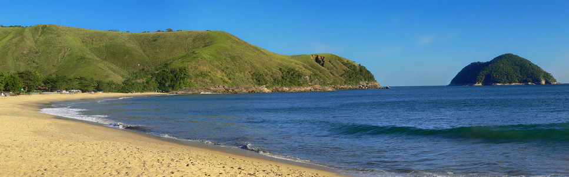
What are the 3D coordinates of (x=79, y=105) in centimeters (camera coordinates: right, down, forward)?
(-3675, 312, 5838)

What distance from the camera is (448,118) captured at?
34969 millimetres

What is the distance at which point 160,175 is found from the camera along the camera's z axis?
32.2ft

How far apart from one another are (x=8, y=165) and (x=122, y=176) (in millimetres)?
4225

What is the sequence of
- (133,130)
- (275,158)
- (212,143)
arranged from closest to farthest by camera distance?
(275,158)
(212,143)
(133,130)

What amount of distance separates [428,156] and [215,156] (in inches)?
399

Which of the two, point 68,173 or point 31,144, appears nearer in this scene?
point 68,173

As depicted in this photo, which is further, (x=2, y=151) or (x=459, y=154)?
(x=459, y=154)

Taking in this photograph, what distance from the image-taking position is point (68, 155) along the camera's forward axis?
12.5 m

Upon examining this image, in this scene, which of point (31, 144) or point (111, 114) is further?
point (111, 114)

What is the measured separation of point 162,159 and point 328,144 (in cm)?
1026

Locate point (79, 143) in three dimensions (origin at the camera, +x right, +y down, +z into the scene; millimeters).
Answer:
(-10000, 2687, 15883)

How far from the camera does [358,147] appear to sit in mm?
18578

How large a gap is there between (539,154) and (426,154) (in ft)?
16.6

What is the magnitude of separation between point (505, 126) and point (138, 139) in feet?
87.7

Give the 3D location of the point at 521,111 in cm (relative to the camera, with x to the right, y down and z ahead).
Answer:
(3084, 295, 4241)

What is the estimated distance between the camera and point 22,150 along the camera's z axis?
43.4 ft

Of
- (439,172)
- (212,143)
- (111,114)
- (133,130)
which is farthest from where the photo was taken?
(111,114)

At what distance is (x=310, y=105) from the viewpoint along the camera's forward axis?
216ft

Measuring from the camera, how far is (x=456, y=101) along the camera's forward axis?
7044 centimetres

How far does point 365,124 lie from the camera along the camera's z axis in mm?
29859

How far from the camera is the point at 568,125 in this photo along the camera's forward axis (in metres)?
24.5

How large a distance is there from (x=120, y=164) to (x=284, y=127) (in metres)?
18.6
